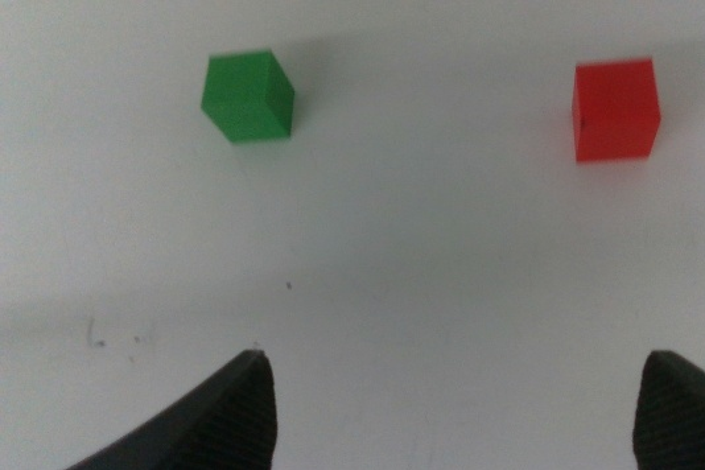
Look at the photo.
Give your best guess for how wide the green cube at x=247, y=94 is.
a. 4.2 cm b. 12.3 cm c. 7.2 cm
c.
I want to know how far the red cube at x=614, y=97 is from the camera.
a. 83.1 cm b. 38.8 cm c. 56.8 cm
b.
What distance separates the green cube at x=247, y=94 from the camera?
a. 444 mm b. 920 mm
a.
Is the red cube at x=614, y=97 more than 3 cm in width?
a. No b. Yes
b.
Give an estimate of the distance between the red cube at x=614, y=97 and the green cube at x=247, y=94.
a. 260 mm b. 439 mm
a.
